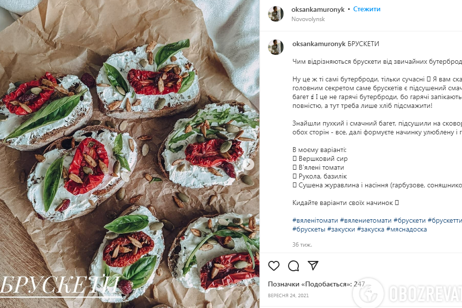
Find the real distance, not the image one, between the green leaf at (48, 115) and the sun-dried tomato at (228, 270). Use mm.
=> Close to 190 millimeters.
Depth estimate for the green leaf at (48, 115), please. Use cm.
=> The depth is 34.2 centimeters.
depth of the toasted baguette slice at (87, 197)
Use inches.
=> Roughly 13.7 inches.
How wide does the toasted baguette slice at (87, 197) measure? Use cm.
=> About 6.2 centimeters.
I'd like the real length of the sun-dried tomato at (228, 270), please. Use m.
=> 0.049 meters.
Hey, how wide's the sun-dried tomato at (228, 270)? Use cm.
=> 2.4 centimeters or so.
